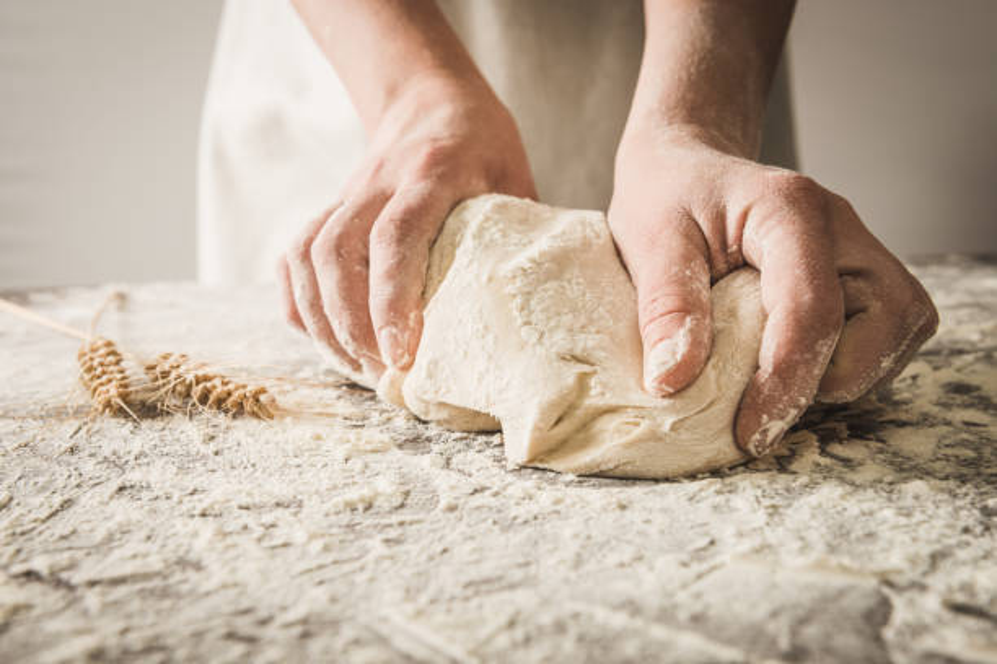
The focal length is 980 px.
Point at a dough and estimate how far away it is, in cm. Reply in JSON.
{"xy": [566, 349], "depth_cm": 34.9}
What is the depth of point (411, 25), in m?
0.491
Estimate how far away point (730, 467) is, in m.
0.338
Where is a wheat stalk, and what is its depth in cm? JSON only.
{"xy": [204, 389], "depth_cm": 41.0}
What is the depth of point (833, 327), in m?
0.331
